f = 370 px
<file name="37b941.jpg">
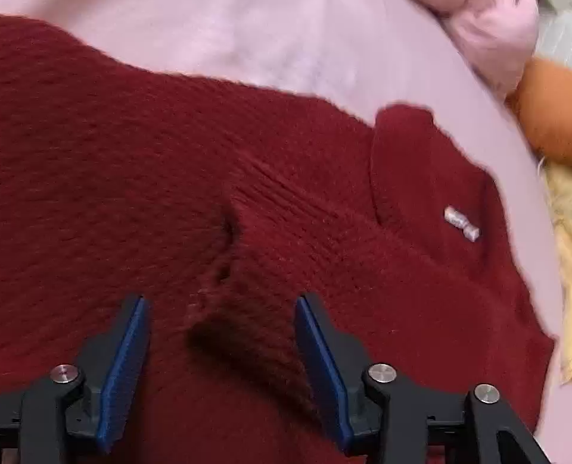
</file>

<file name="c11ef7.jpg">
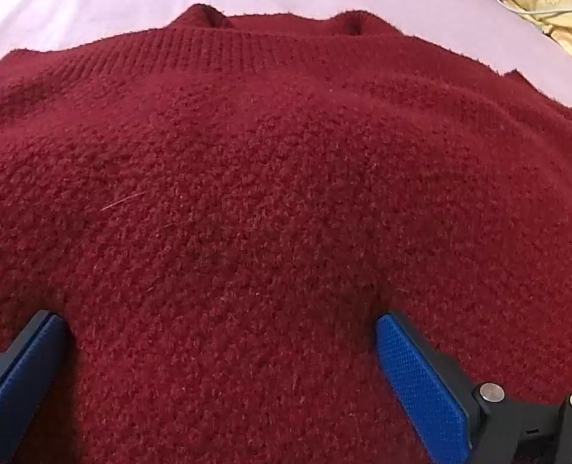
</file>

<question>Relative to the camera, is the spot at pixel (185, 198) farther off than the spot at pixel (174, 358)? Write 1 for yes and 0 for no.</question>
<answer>1</answer>
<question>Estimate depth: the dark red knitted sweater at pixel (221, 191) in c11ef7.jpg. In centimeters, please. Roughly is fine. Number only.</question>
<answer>11</answer>
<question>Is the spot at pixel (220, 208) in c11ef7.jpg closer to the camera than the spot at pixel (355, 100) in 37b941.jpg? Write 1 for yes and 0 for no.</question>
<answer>1</answer>
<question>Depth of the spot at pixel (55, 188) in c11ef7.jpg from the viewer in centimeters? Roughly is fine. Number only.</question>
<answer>11</answer>
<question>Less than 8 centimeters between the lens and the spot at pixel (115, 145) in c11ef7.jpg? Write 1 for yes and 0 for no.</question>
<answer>0</answer>
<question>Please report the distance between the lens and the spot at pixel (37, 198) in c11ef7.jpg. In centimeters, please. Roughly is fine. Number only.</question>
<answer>10</answer>
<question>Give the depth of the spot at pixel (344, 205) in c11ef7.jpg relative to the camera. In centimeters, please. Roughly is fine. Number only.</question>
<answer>12</answer>
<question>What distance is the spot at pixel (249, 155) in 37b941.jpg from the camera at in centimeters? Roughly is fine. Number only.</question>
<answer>16</answer>
